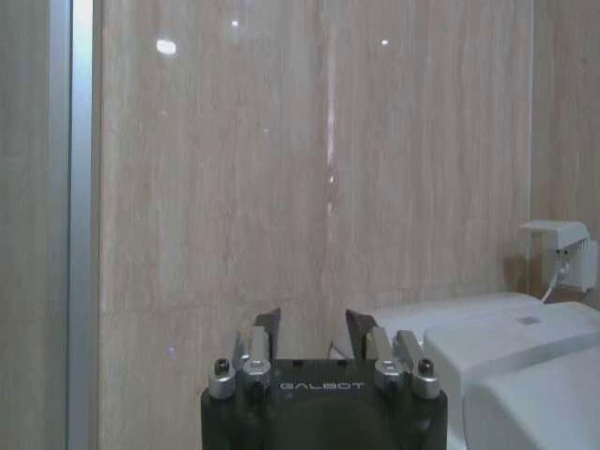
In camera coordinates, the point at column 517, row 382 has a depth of 0.331 metres.
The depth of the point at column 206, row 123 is 0.499 metres.
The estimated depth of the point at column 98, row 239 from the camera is 0.428 metres.
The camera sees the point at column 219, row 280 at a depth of 0.502 metres.
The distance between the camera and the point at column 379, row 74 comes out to 0.648 metres.
